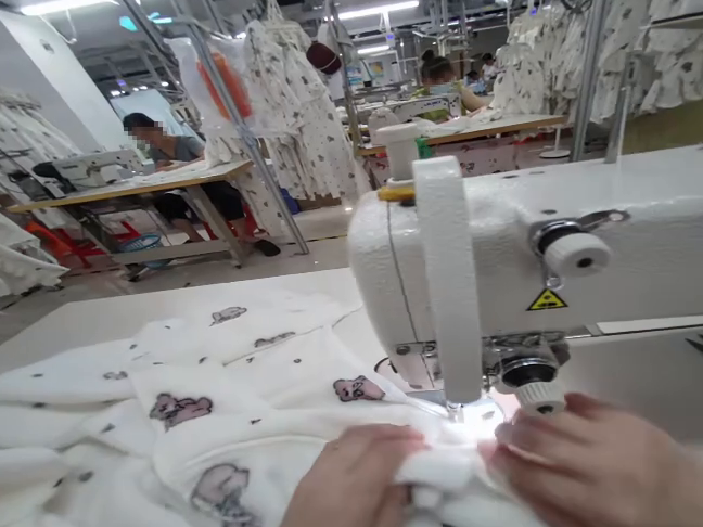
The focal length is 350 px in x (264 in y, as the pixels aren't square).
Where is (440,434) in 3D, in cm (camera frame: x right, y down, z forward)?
(6.0, 15.4, 21.6)

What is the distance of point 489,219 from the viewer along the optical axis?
0.11 meters

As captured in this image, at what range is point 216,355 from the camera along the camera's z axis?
365mm

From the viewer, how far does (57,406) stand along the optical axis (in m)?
0.32

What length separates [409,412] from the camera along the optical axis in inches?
9.46

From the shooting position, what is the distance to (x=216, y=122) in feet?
6.29

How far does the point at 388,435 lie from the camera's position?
0.19m

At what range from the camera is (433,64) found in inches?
75.90

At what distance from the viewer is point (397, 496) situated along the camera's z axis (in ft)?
0.54

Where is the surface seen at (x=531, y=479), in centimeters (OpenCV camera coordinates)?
(8.9, 14.1, 14.9)

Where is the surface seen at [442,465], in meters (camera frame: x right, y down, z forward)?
(0.048, 0.141, 0.166)

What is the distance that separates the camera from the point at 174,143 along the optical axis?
2.29 meters
